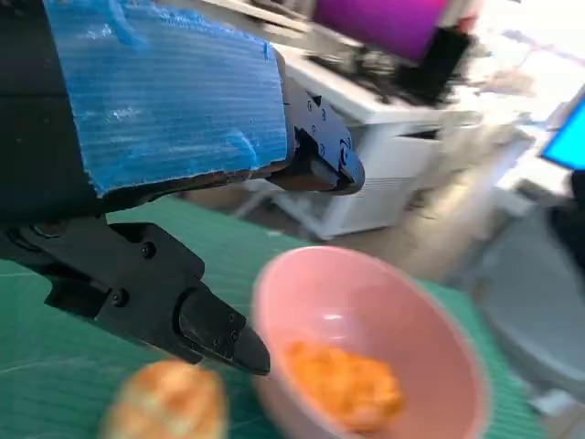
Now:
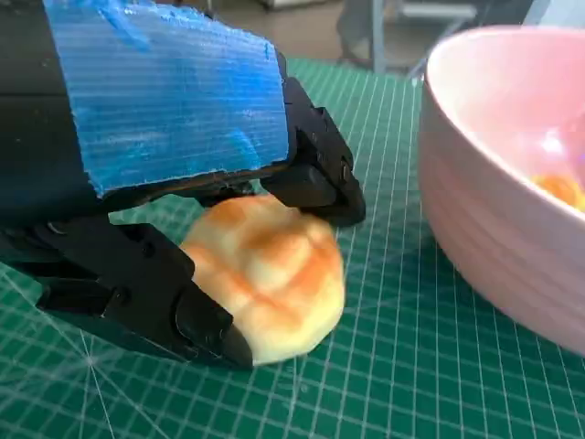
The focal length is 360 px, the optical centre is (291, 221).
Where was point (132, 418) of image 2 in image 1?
out of view
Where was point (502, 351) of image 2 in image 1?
out of view
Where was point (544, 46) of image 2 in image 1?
[336, 257]
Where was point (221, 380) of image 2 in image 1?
out of view
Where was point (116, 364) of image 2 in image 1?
out of view
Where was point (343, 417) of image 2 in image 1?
out of view
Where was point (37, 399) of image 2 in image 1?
out of view
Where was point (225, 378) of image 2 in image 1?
out of view
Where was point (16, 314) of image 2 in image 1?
out of view
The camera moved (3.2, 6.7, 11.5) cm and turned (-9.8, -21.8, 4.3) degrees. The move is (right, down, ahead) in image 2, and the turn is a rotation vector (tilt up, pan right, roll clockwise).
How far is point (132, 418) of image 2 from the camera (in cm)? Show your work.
Match in image 1: out of view, so can't triangulate
Depth ≈ 13.3 cm
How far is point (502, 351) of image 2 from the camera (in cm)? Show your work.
Match in image 1: out of view, so can't triangulate
Depth ≈ 16.3 cm
